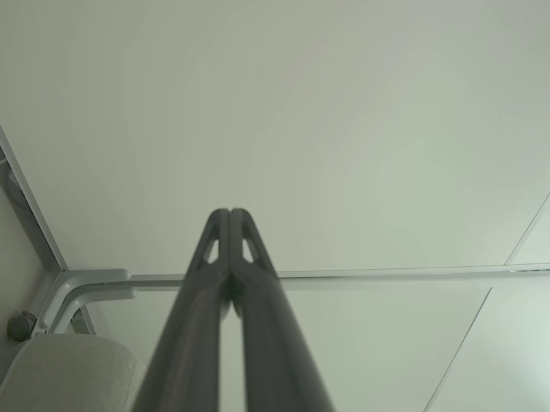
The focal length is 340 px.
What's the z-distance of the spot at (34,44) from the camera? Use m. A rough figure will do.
0.52
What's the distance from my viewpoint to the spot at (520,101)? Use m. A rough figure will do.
0.66
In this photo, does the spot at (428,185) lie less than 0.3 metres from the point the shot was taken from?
No.
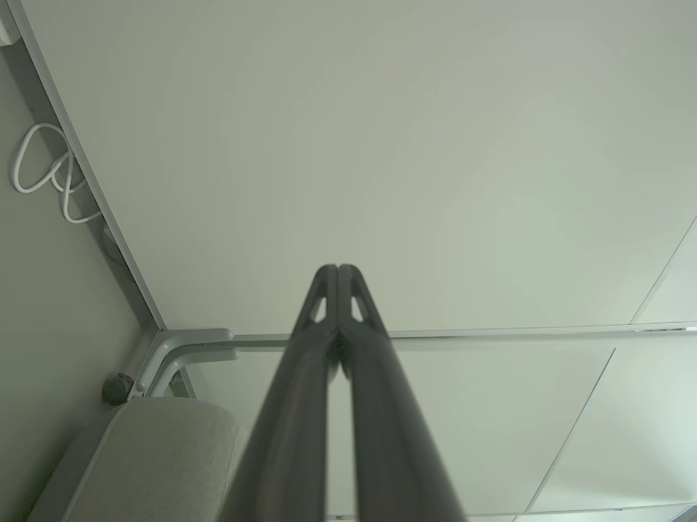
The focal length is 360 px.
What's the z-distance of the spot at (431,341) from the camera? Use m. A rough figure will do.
0.90
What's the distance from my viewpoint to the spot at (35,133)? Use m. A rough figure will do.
0.60
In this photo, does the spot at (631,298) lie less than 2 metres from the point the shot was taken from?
Yes.
